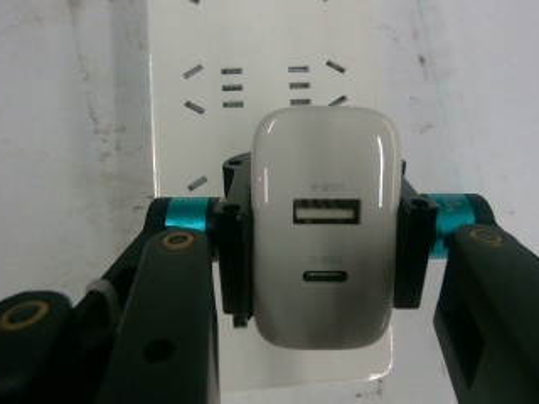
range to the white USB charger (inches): 3.3
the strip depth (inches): 5.4
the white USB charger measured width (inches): 1.3
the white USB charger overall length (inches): 2.3
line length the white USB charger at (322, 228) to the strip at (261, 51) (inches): 3.3
